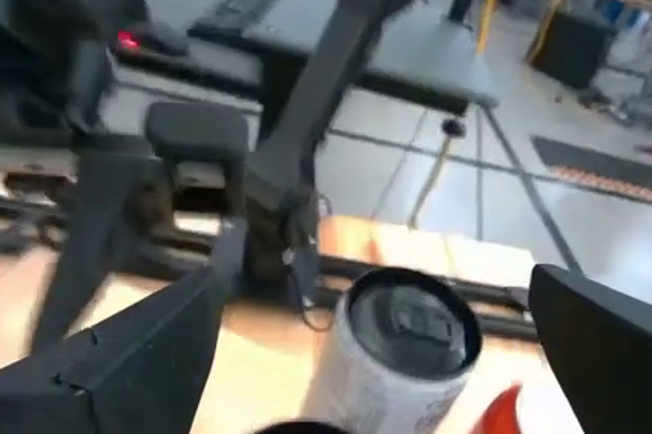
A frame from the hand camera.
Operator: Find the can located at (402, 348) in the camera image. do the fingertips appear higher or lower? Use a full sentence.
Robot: In the camera image, the fingertips appear higher than the can located at (402, 348).
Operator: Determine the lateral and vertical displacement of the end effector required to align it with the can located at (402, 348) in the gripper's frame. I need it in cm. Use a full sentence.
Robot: Aligning the claw with the can located at (402, 348) in the gripper frame takes 1.3 centimetres right and 5.5 centimetres down.
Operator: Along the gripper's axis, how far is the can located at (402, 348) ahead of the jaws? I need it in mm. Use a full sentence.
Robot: Only counting the approach direction, the can located at (402, 348) is forward of the fingertip plane by 48 millimetres.
